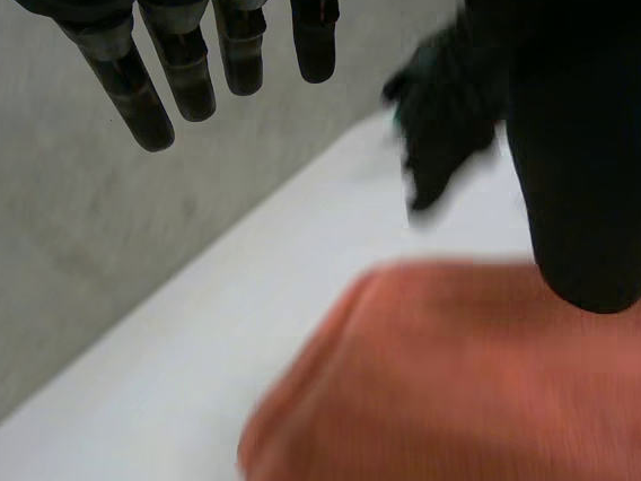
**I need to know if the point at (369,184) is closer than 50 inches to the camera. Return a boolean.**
True

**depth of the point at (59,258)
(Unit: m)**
Looks like 0.587 meters.

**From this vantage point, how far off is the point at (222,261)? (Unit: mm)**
Roughly 628 millimeters from the viewpoint.

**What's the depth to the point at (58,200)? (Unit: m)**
Depth: 0.588 meters.

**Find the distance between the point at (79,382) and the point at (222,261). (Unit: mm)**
It comes to 228 millimeters.

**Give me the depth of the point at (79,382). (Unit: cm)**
52.3 centimeters or so.

